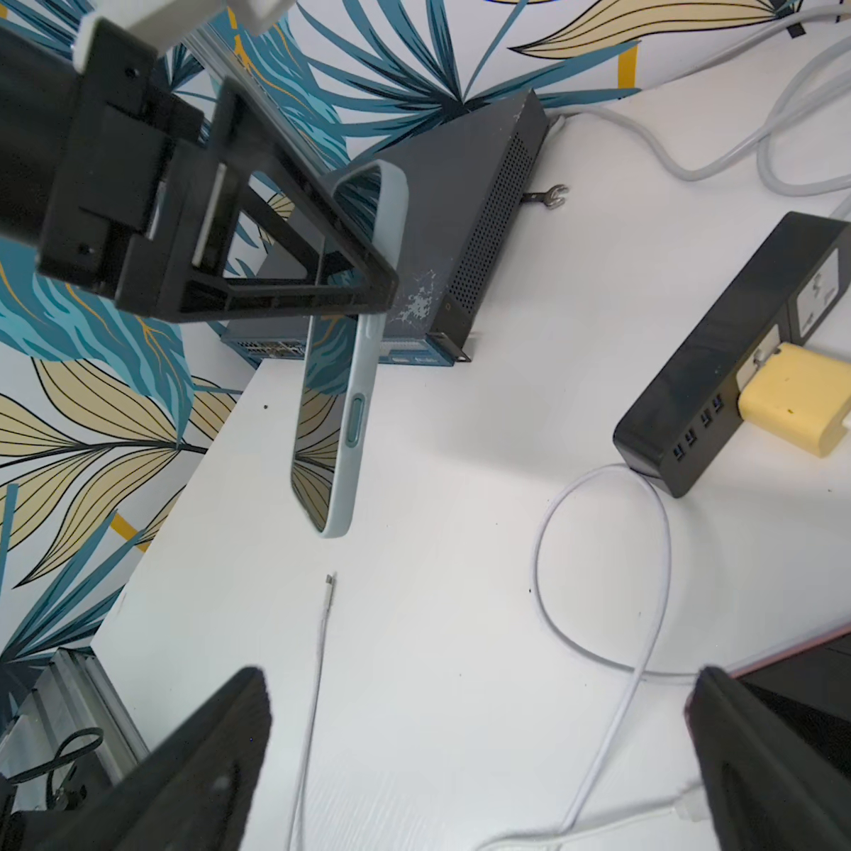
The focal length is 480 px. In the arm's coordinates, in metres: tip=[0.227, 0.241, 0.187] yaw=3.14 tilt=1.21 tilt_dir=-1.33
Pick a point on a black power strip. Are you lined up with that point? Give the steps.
Black power strip: at (679, 423)
Where the gripper would land if lowered straight down: (689, 771)
Error right in the picture ≈ 0.041 m, after correcting for the viewing angle (in raw pixels, the point is left of the landing spot)
Error up in the picture ≈ 0.131 m
Picture right, in the arm's axes = (cos(yaw), sin(yaw)) = (cos(3.14), sin(3.14)) = (-1.000, 0.002)
Picture up, in the arm's axes = (-sin(yaw), cos(yaw)) = (-0.002, -1.000)
Move = error right * picture right + error up * picture up = 0.041 * (-1.000, 0.002) + 0.131 * (-0.002, -1.000) = (-0.041, -0.131) m
Goal = tip + move = (0.227, 0.241) + (-0.041, -0.131) = (0.186, 0.110) m
Length of the move = sqrt((-0.041)^2 + (-0.131)^2) = 0.137 m
Lined up (within 0.02 m)? 0.137 >= 0.02, so no
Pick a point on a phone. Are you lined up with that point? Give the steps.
Phone: at (343, 341)
Where the gripper would land if lowered straight down: (689, 771)
Error right in the picture ≈ -0.069 m
Error up in the picture ≈ 0.133 m
Picture right, in the arm's axes = (cos(yaw), sin(yaw)) = (cos(3.14), sin(3.14)) = (-1.000, 0.002)
Picture up, in the arm's axes = (-sin(yaw), cos(yaw)) = (-0.002, -1.000)
Move = error right * picture right + error up * picture up = -0.069 * (-1.000, 0.002) + 0.133 * (-0.002, -1.000) = (0.069, -0.133) m
Goal = tip + move = (0.227, 0.241) + (0.069, -0.133) = (0.296, 0.108) m
Length of the move = sqrt(0.069^2 + (-0.133)^2) = 0.150 m
Lined up (within 0.02 m)? 0.150 >= 0.02, so no
